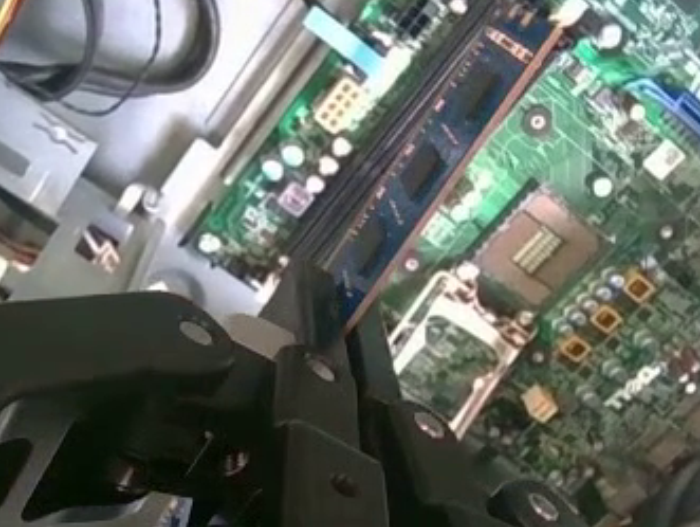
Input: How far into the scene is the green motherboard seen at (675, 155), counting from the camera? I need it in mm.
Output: about 344 mm
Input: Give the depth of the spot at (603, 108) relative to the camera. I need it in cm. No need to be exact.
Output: about 33 cm
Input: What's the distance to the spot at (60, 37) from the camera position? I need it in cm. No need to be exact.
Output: about 32 cm
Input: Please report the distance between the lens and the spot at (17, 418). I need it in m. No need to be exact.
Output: about 0.08 m
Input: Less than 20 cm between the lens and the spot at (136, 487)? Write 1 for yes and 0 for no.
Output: 1
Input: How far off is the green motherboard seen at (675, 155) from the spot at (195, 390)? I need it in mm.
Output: about 286 mm
